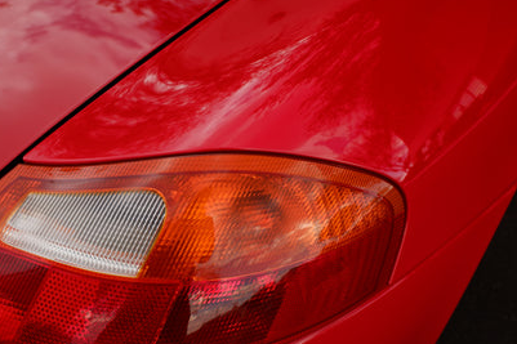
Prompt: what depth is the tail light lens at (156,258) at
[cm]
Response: About 71.5 cm

